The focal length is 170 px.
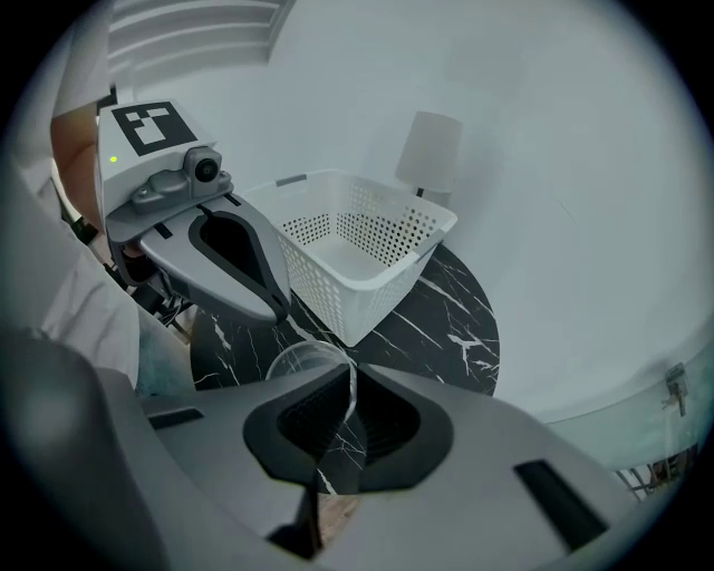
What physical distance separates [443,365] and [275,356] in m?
0.338

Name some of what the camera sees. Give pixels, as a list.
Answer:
- cup [299, 359]

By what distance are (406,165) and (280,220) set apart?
1.105ft

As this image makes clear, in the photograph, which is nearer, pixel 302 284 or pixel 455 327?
pixel 302 284

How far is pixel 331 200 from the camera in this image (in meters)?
0.454

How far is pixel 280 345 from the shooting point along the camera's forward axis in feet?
1.018

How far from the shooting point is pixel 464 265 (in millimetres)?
508

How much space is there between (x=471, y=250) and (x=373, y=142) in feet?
1.794

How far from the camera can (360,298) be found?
0.552ft

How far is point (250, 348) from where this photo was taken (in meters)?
0.298

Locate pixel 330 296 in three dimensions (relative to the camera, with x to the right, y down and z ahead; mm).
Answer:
(-33, 14, 201)

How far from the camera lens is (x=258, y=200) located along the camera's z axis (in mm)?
314

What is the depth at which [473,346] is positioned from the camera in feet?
1.088

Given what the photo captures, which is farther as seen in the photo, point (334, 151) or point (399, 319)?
point (334, 151)

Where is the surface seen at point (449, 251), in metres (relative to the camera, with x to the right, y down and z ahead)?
(0.320, -0.117, 0.551)

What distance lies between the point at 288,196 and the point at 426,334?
45.2 centimetres

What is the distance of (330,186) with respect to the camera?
1.390ft

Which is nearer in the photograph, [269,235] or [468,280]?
[269,235]
